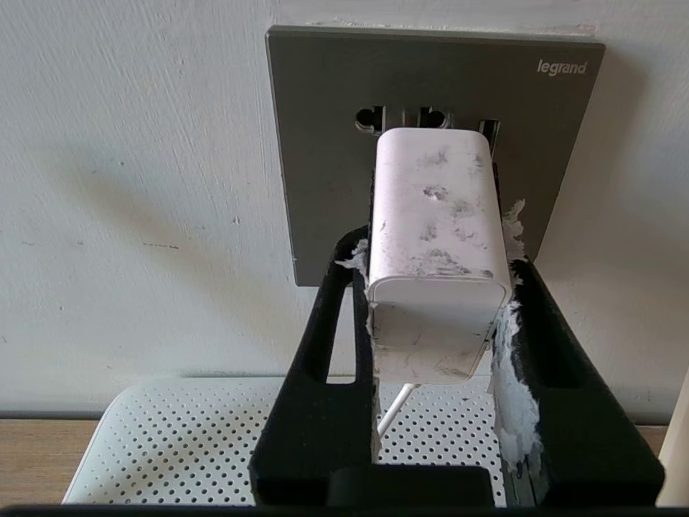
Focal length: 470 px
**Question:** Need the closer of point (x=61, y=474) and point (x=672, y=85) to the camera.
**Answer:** point (x=672, y=85)

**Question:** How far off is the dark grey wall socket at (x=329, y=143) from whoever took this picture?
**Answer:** 138 millimeters

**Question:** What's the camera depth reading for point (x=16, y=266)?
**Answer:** 193 millimeters

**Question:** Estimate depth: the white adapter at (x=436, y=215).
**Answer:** 103 millimeters

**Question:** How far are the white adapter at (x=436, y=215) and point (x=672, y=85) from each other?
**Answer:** 88 millimeters

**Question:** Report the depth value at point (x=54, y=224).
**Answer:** 178 millimeters

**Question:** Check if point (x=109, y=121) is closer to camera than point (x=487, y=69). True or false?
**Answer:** false

